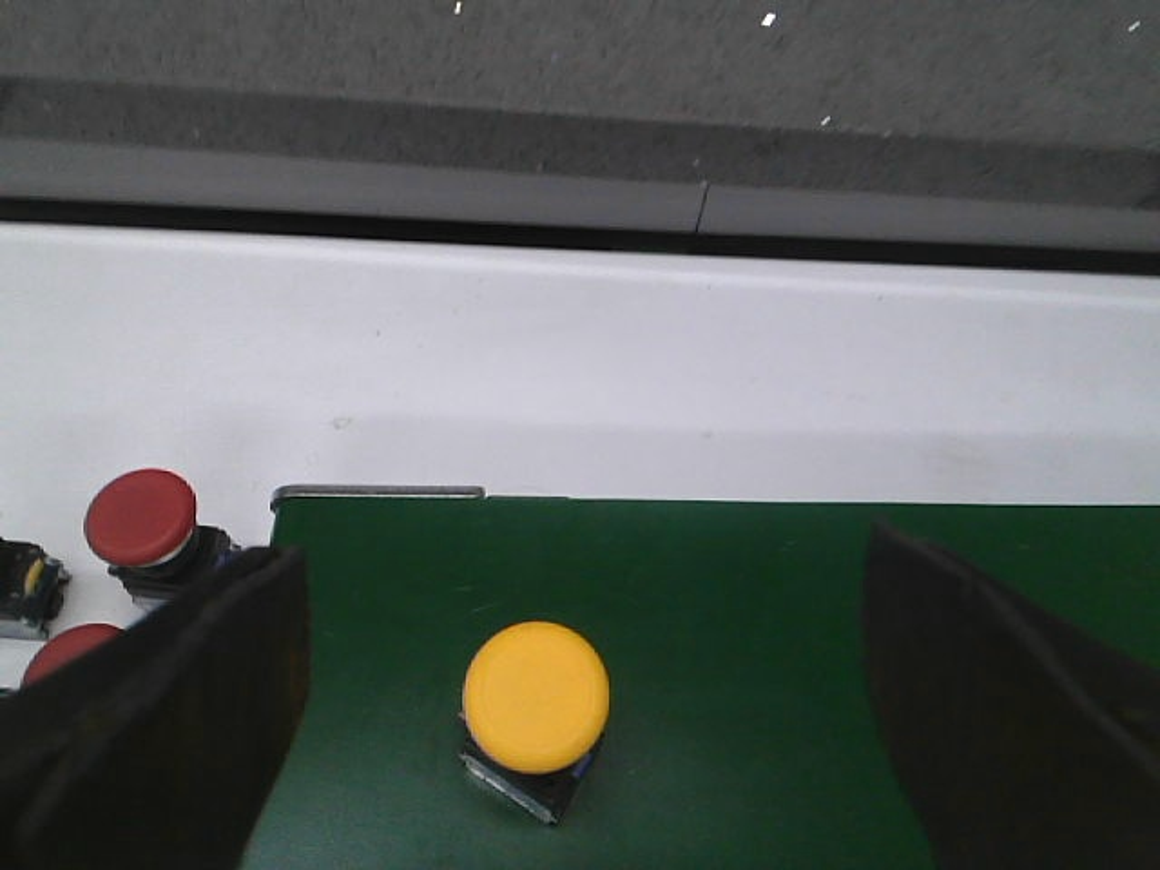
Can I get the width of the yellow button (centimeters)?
~3.8 cm

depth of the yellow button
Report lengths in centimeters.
~23.7 cm

